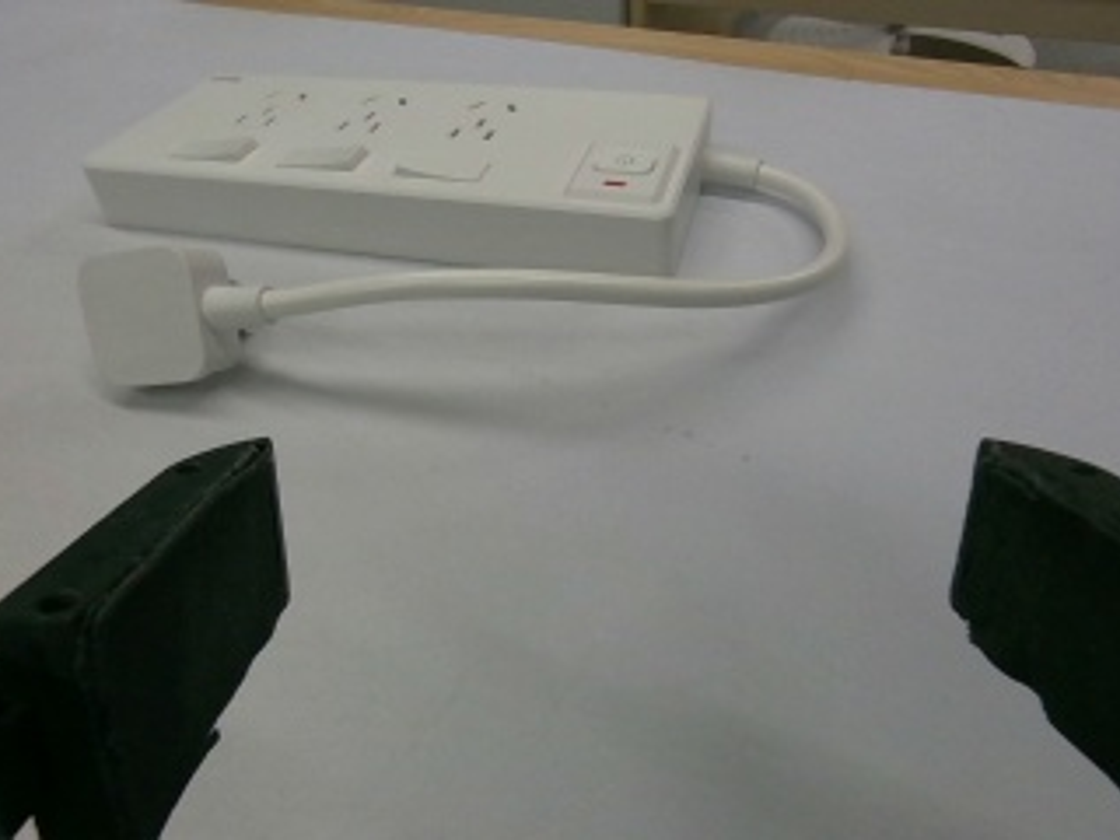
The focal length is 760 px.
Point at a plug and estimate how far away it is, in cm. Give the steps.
Pixel: (159, 344)
Endpoints: (171, 250), (171, 383)
Size in pixels = 383 - 250 = 133 px
Real size ≈ 3.4 cm
Distance = focal length · real size / size in pixels = 760 · 3.4 / 133 = 19.4 cm
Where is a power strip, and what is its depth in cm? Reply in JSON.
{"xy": [449, 173], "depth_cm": 23.8}
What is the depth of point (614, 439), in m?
0.18
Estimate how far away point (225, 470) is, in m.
0.08
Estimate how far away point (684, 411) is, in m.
0.19
